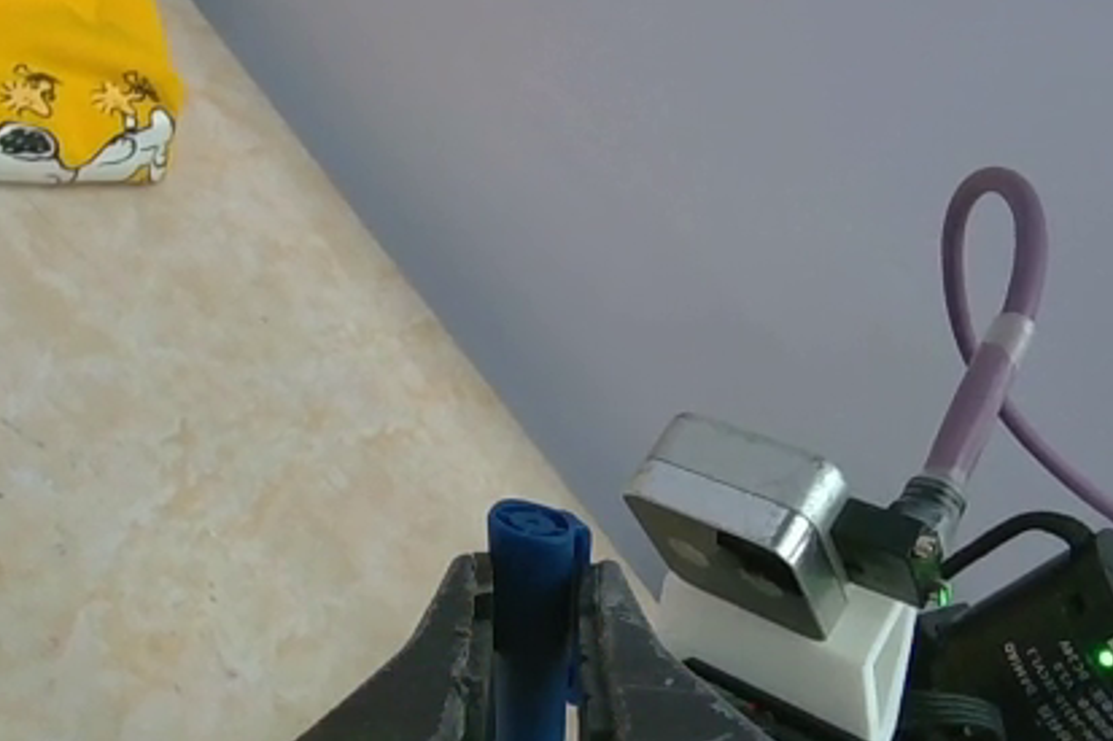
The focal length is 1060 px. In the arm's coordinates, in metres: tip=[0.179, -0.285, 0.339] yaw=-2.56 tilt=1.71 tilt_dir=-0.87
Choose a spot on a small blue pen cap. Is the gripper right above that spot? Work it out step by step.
Small blue pen cap: pixel (529, 626)
Spot straight below the gripper: (543, 587)
Error right in the picture ≈ -0.001 m
Error up in the picture ≈ -0.007 m
Picture right, in the arm's axes = (cos(yaw), sin(yaw)) = (cos(-2.56), sin(-2.56)) = (-0.836, -0.549)
Picture up, in the arm's axes = (-sin(yaw), cos(yaw)) = (0.549, -0.836)
Move = error right * picture right + error up * picture up = -0.001 * (-0.836, -0.549) + (-0.007) * (0.549, -0.836) = (-0.003, 0.006) m
Goal = tip + move = (0.179, -0.285) + (-0.003, 0.006) = (0.176, -0.279) m
Distance to move = sqrt((-0.003)^2 + 0.006^2) = 0.007 m
Lined up (within 0.02 m)? 0.007 < 0.02, so yes
